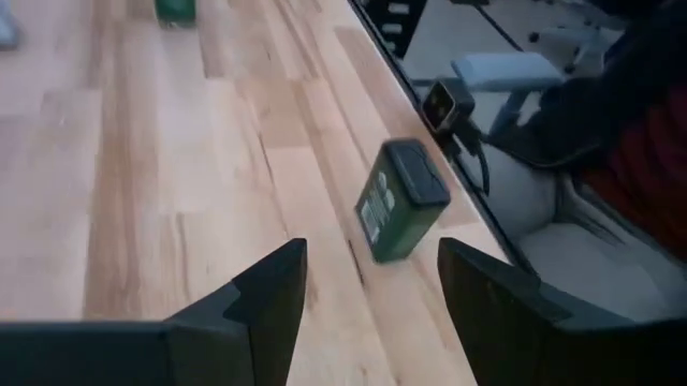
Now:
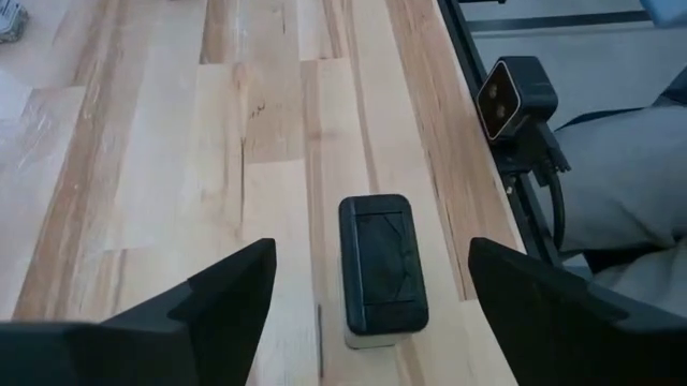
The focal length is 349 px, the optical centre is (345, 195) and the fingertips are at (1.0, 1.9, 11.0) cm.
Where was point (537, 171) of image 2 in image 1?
[468, 146]
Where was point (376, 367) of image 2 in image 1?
[397, 275]
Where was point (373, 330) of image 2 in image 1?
[424, 203]
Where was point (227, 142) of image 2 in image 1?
[246, 135]
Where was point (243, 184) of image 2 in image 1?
[268, 162]
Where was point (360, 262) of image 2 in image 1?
[407, 171]
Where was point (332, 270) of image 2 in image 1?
[351, 217]
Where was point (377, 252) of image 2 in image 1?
[415, 166]
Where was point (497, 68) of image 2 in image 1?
[436, 84]
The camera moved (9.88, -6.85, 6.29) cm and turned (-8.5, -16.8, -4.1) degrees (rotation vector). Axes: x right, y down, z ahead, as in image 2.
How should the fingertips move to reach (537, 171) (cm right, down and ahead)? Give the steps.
Match in image 1: (468, 146)
Lens distortion: small
With the camera's turn undone = (468, 146) rotated by (8.5, 16.8, 4.1) degrees = (614, 93)
Disparity in y = 93 − 171 = -78 px
Pixels from centre = 93 − 195 = -102 px
Depth = (focal length × move down − pixels from centre × move ahead) ÷ disparity = (349 × (-6.85) − (-102) × 6.29) ÷ (-78) = (-2390.65 − (-641.58)) ÷ (-78) = -1749.07 ÷ (-78) = 22.4 cm
Right of the camera = (x − centre x) × depth ÷ focal length = (537 − 345) × 22.4 ÷ 349 = 12.3 cm
Down from the camera = (y − centre y) × depth ÷ focal length = (171 − 195) × 22.4 ÷ 349 = -1.5 cm
From the fingertips = (right, down, depth) − fingertips = (12.3, -1.5, 22.4) − (1.0, 1.9, 11.0) = (11.3, -3.4, 11.4) cm
Between the fingers? no
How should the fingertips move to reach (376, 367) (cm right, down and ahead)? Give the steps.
Match in image 1: (397, 275)
Lens distortion: small
With the camera's turn undone = (397, 275) rotated by (8.5, 16.8, 4.1) degrees = (502, 234)
Disparity in y = 234 − 367 = -133 px
Pixels from centre = 234 − 195 = 39 px
Depth = (focal length × move down − pixels from centre × move ahead) ÷ disparity = (349 × (-6.85) − 39 × 6.29) ÷ (-133) = (-2390.65 − 245.31) ÷ (-133) = -2635.96 ÷ (-133) = 19.8 cm
Right of the camera = (x − centre x) × depth ÷ focal length = (376 − 345) × 19.8 ÷ 349 = 1.8 cm
Down from the camera = (y − centre y) × depth ÷ focal length = (367 − 195) × 19.8 ÷ 349 = 9.8 cm
From the fingertips = (right, down, depth) − fingertips = (1.8, 9.8, 19.8) − (1.0, 1.9, 11.0) = (0.8, 7.9, 8.8) cm
Between the fingers? no
